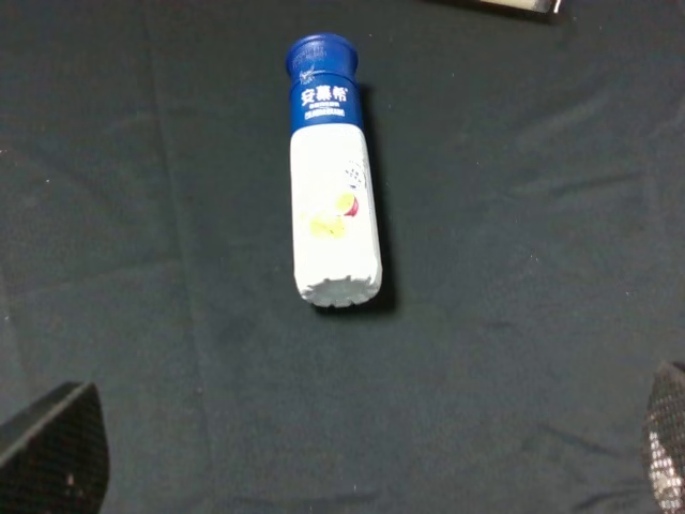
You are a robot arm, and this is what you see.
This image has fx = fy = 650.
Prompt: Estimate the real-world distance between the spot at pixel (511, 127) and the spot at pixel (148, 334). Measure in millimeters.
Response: 276

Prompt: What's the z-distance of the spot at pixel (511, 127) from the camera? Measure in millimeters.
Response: 454

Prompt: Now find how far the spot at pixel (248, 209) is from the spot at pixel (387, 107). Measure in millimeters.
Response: 125

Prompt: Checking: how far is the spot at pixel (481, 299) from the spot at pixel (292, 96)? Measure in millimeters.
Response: 176

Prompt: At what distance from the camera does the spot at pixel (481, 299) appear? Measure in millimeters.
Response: 398

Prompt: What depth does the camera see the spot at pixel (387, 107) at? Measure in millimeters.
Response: 458

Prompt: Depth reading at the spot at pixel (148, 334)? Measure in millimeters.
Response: 379

